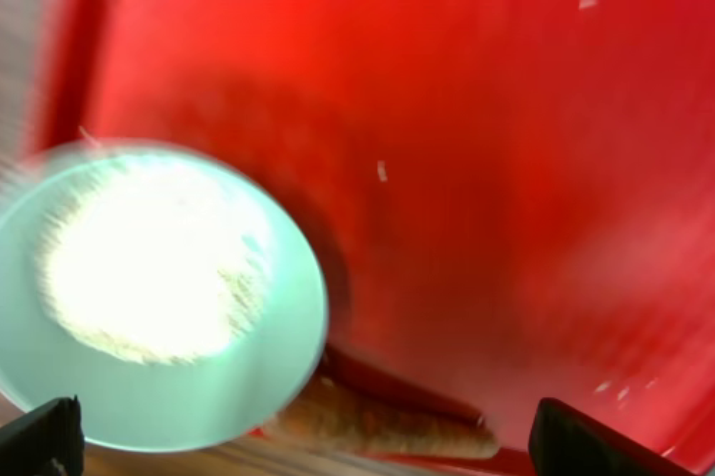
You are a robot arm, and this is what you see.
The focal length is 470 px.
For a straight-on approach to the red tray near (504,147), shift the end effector 8.6 centimeters to the right and 2.6 centimeters up.
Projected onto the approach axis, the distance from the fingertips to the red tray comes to 13.5 centimeters.
